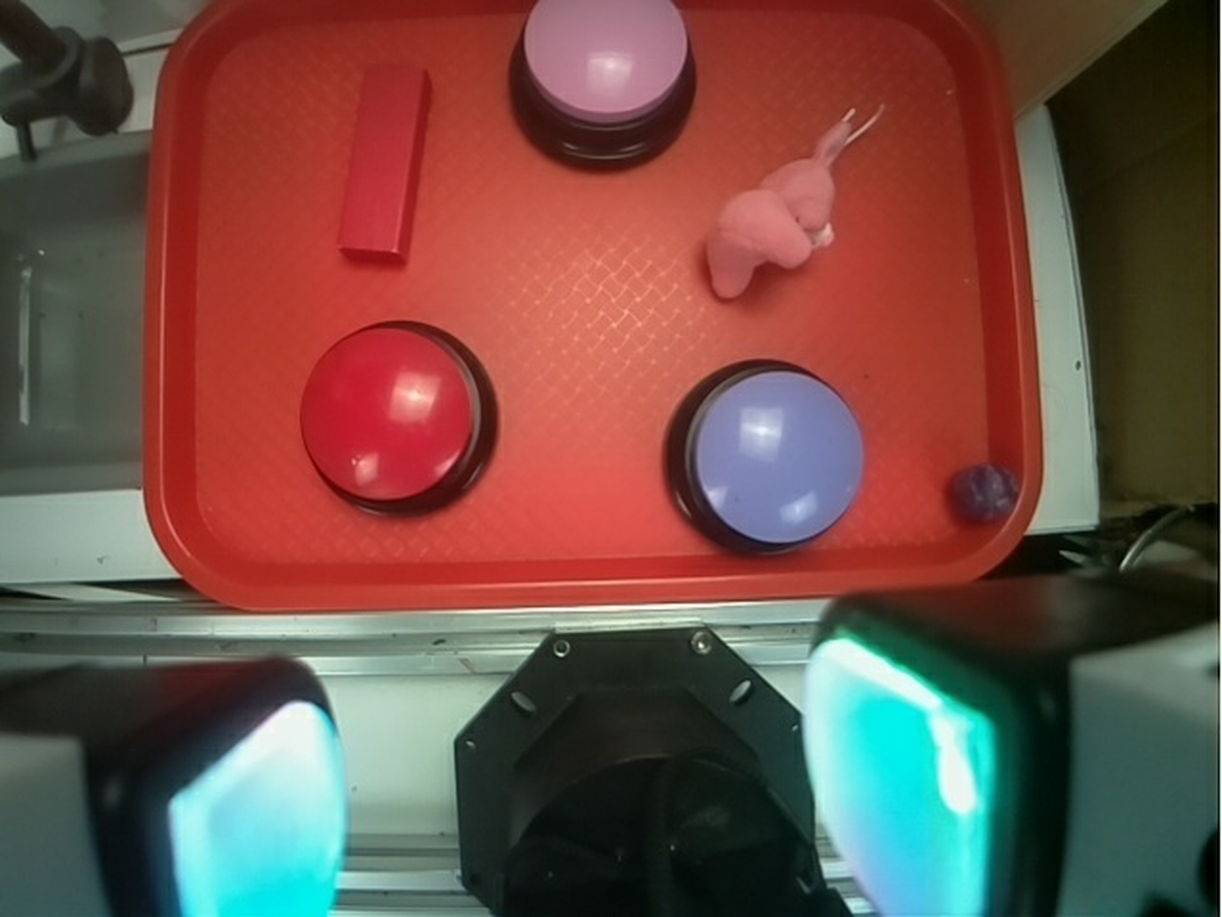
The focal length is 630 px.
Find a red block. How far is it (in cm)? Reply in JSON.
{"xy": [384, 161], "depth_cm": 28.1}
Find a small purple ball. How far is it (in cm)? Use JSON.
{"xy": [982, 491], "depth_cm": 27.5}
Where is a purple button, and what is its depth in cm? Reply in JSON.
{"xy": [772, 453], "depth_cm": 25.5}
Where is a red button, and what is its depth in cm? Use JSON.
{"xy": [392, 411], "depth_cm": 25.7}
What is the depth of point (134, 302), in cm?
28.8
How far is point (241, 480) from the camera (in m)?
0.285
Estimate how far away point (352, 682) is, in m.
0.281
